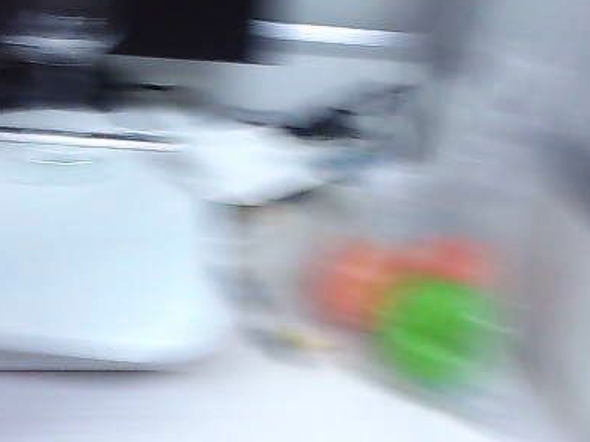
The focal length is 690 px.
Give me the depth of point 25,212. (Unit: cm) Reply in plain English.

The distance between the lens and point 25,212 is 56.5 centimetres.

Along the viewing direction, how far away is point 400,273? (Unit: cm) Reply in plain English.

The distance between the lens and point 400,273 is 52.0 centimetres.

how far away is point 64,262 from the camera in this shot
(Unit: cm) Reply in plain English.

Point 64,262 lies at roughly 50.7 centimetres from the camera.

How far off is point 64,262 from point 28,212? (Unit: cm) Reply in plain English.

Going straight from point 28,212 to point 64,262 covers 8.6 centimetres.

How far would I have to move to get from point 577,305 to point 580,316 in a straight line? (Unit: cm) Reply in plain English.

Measured in 3D, the distance from point 577,305 to point 580,316 is 0.8 centimetres.

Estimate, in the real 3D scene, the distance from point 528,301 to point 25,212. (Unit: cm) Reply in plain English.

Between point 528,301 and point 25,212, the distance is 42.0 centimetres.

